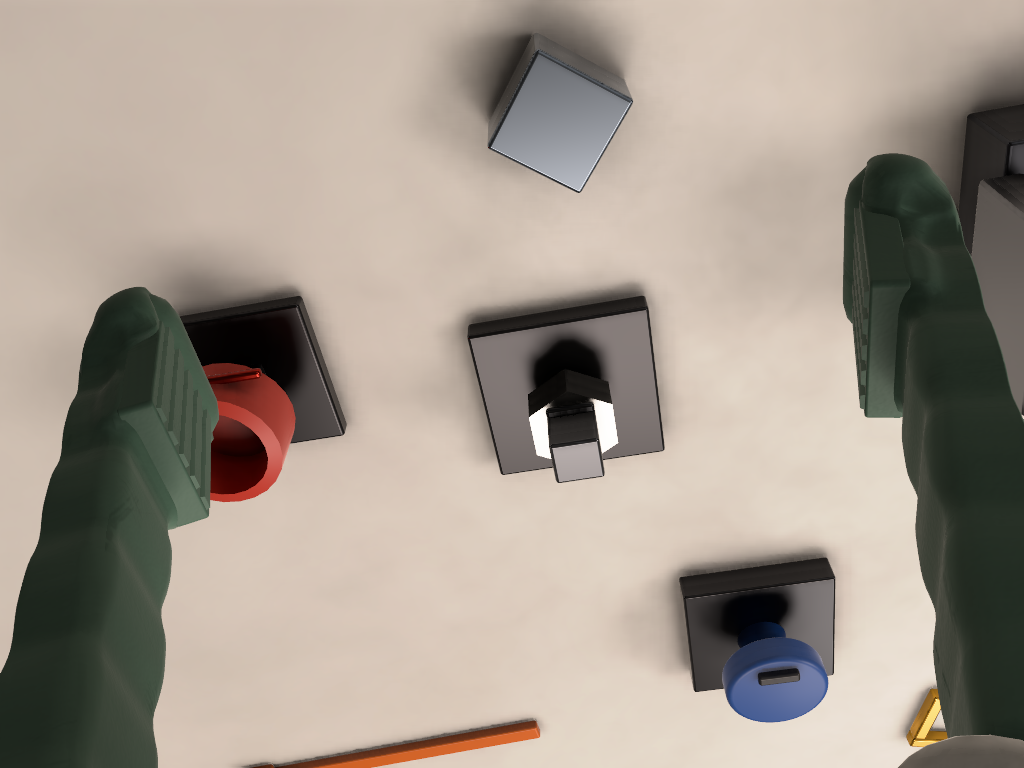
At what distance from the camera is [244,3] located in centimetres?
41.2

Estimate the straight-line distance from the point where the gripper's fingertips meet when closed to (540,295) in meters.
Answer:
0.322

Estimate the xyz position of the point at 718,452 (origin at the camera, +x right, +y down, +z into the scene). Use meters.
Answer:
(0.127, 0.042, 0.557)

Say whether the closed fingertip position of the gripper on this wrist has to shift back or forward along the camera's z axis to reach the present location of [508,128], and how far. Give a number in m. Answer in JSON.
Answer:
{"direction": "forward", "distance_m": 0.234}

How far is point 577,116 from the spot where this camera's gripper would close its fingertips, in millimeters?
255

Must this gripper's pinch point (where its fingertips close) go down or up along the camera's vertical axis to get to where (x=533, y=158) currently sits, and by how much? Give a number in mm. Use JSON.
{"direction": "up", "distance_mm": 87}

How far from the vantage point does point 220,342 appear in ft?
1.630

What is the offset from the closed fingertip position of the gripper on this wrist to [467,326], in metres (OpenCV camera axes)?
(-0.025, -0.015, 0.330)

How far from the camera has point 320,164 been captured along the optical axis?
45.4 centimetres

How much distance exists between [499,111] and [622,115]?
0.190 feet

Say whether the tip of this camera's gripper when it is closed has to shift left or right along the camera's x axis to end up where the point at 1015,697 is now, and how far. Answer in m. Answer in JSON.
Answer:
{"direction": "right", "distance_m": 0.043}

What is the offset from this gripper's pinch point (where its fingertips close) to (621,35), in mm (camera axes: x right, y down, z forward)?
(51, -146, 245)

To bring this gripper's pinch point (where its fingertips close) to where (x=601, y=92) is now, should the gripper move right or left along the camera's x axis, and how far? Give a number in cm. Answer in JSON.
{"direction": "right", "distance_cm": 4.0}

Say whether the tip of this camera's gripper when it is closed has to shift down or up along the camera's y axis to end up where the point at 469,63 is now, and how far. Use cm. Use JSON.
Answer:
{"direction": "up", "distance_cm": 13.5}

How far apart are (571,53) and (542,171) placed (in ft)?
0.183

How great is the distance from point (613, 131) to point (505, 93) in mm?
56

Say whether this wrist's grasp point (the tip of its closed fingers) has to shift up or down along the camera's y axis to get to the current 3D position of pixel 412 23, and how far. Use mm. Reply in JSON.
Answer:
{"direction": "up", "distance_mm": 150}

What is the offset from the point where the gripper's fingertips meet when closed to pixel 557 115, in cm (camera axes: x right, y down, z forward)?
(2.1, -10.4, 23.1)

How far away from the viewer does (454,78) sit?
1.416 feet

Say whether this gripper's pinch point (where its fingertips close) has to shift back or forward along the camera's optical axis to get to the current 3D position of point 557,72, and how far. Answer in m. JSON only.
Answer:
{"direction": "forward", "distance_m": 0.220}
